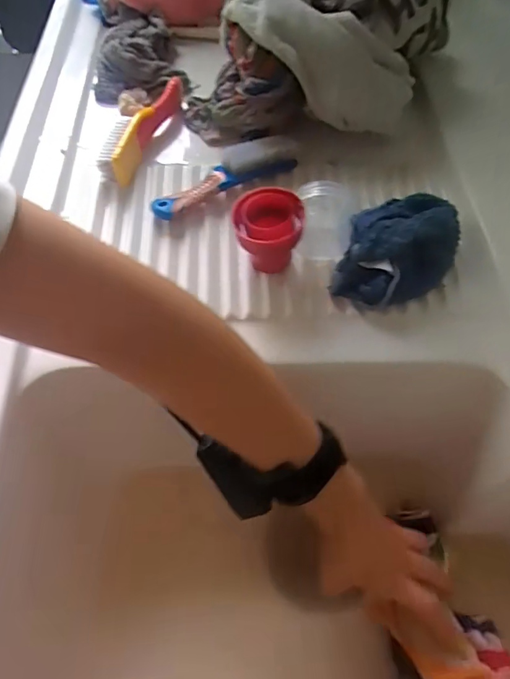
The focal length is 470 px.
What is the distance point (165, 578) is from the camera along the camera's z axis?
17.13 inches

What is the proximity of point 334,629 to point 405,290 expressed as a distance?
306 millimetres

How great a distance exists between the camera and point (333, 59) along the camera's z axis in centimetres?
46.5

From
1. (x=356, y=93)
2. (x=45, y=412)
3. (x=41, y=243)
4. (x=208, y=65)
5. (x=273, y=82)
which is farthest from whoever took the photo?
(x=208, y=65)

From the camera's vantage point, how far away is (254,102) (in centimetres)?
46.6

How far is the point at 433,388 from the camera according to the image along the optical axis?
0.396 m

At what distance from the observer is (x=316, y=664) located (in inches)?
16.13

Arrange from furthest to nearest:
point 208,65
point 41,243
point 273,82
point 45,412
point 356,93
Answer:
point 208,65
point 356,93
point 273,82
point 45,412
point 41,243

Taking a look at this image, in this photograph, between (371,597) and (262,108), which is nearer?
(371,597)

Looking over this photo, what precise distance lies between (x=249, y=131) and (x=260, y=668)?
20.43 inches

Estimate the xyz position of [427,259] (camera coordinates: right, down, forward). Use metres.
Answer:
(0.148, -0.069, 0.403)

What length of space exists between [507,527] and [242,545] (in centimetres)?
24.4

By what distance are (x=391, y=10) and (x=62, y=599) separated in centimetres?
64.9

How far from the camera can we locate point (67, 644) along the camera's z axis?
41.0 centimetres

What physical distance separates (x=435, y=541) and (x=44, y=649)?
0.363m

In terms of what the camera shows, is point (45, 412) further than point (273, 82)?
No

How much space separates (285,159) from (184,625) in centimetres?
44.9

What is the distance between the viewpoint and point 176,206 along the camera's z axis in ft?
1.426

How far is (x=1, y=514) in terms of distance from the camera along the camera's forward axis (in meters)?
0.409

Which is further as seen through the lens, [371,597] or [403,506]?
[403,506]

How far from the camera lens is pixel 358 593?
426 millimetres

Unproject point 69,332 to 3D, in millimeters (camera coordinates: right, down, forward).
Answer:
(-90, -3, 229)

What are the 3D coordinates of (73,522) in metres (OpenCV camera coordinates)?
(-0.163, 0.166, 0.424)
